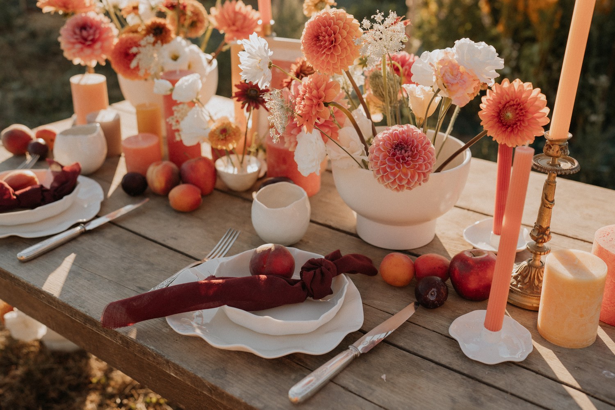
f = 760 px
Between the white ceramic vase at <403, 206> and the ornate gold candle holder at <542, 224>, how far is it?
About 20.4 cm.
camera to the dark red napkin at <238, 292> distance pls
Around 101.1 cm.
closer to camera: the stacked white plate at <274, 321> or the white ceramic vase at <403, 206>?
The stacked white plate.
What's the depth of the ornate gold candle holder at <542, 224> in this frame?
That's 105.0 cm.
